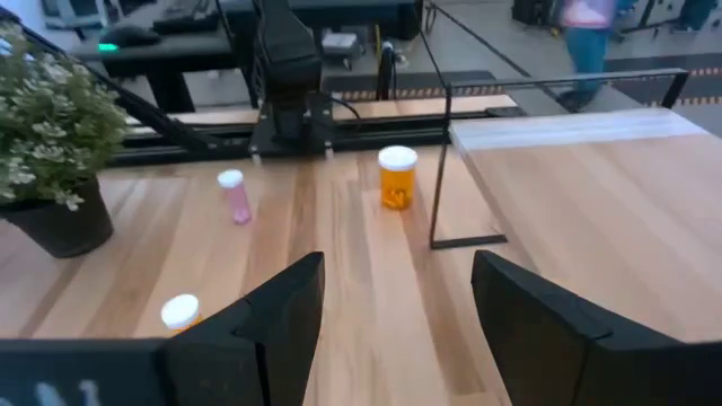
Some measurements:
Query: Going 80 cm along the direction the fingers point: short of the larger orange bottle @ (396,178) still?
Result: No.
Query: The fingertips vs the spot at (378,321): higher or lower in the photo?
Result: Higher.
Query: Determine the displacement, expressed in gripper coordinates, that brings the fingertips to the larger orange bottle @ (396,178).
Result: 2.4 cm right, 6.6 cm down, 31.4 cm forward.
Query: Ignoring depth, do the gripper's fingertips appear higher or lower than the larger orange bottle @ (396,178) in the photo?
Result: Lower.
